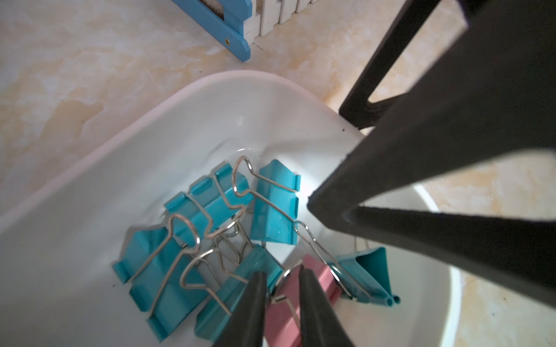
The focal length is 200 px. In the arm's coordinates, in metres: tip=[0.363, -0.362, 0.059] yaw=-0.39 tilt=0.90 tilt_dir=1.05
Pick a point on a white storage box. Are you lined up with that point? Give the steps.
White storage box: pixel (210, 99)
Where the gripper would land, going straight down: (274, 278)
Gap right in the image ≈ -0.044 m
Gap up in the image ≈ 0.088 m
Image right, in the arm's axes = (cos(yaw), sin(yaw)) = (cos(-0.39), sin(-0.39)) = (0.925, -0.380)
Image up, in the arm's axes = (-sin(yaw), cos(yaw)) = (0.380, 0.925)
Move = gap right · image right + gap up · image up = -0.044 · (0.925, -0.380) + 0.088 · (0.380, 0.925) = (-0.007, 0.098) m
Target = tip + move = (0.363, -0.362) + (-0.007, 0.098) = (0.356, -0.264) m
Distance to move = √((-0.007)² + 0.098²) = 0.098 m
Lined up (within 0.02 m)? 0.098 ≥ 0.02, so no
